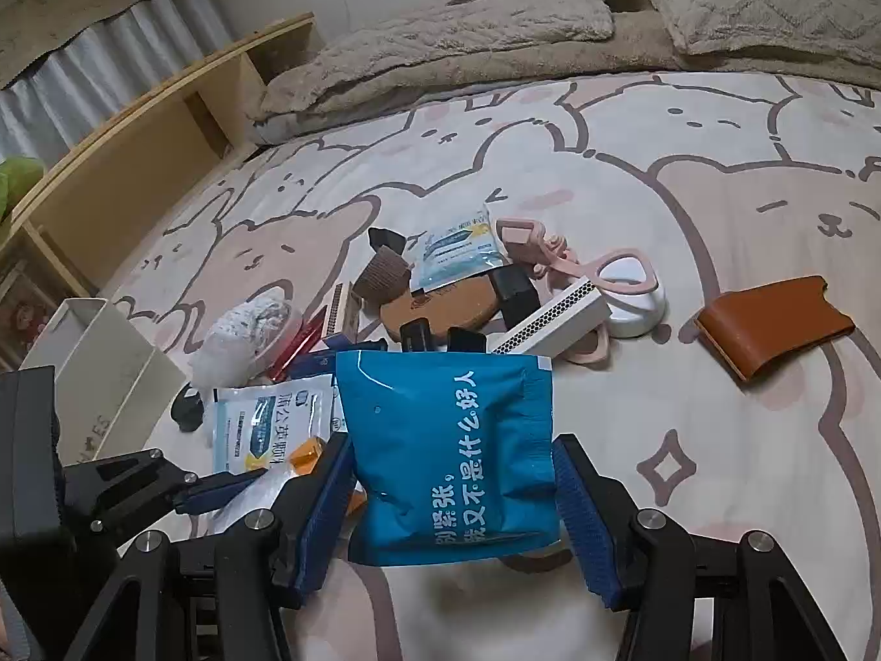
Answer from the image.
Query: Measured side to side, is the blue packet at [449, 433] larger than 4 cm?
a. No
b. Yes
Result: b
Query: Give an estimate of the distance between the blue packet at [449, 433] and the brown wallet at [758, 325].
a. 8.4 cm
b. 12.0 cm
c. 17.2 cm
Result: c
